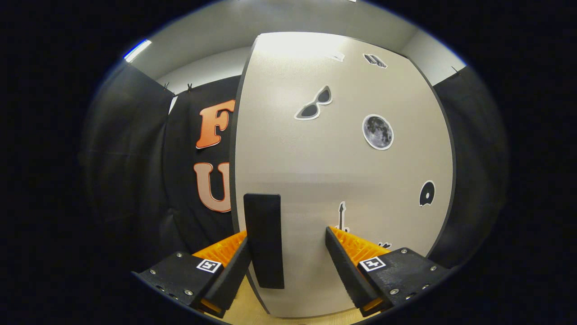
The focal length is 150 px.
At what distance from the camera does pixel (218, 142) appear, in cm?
Approximately 72.1 cm.
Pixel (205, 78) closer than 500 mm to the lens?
No
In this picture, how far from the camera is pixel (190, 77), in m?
Pixel (190, 77) sits about 0.822 m away.
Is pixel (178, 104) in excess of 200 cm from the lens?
No
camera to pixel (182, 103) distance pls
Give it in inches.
30.2 in from the camera.
